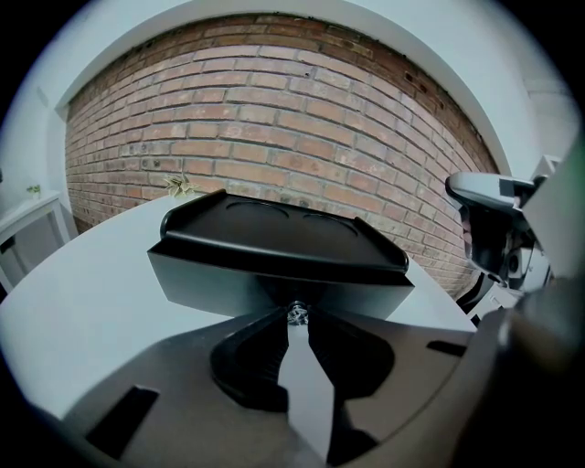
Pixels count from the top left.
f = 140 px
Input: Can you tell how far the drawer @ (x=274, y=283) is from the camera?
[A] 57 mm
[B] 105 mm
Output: B
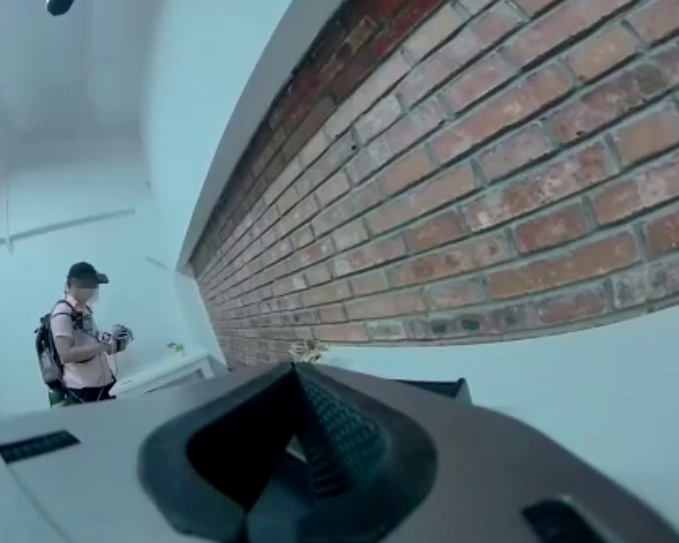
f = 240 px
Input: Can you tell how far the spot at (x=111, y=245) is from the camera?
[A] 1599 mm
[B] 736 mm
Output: A
